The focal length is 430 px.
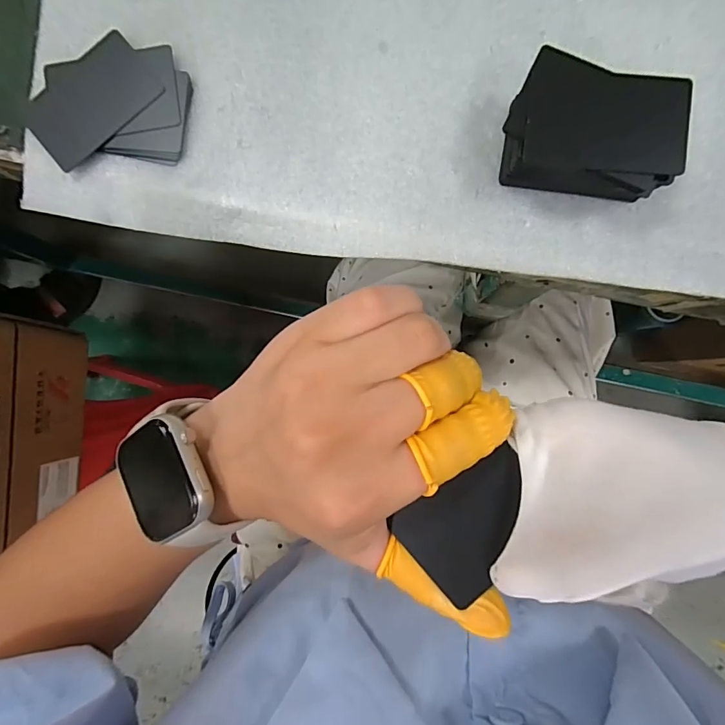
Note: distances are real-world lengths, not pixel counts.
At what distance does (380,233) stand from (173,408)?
16.4cm

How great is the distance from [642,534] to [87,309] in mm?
1175

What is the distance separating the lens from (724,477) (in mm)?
137

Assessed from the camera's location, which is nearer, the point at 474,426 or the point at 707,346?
the point at 474,426

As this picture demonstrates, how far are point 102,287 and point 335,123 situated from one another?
95.5 cm

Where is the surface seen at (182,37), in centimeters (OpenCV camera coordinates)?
(-11.7, -21.1, 28.1)

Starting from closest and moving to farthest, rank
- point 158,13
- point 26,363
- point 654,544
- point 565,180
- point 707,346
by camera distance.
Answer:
point 654,544 < point 565,180 < point 158,13 < point 26,363 < point 707,346

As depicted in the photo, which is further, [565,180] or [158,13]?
[158,13]

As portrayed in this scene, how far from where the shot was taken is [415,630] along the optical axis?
0.192 metres

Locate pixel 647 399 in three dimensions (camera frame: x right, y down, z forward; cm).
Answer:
(65.8, 8.5, 99.6)

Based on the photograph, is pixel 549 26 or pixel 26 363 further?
pixel 26 363

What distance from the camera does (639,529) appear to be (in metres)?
0.131

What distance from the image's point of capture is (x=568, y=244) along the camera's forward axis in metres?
0.270

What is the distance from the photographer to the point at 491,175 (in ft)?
0.897

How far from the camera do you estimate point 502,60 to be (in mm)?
275

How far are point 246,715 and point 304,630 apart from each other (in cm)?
3.7

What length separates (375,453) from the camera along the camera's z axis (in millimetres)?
130

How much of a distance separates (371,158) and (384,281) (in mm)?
159

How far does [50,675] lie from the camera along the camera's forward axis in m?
0.172

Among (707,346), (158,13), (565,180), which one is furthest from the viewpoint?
(707,346)

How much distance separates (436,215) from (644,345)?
2.937 feet

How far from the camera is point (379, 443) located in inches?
5.15

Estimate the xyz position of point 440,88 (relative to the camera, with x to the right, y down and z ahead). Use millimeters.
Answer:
(50, -174, 275)
